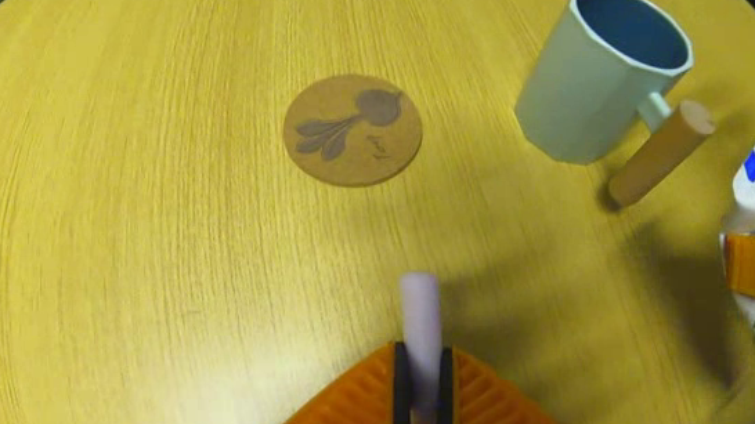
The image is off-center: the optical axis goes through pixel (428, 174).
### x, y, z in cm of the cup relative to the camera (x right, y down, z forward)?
[8.4, -3.7, 23.4]

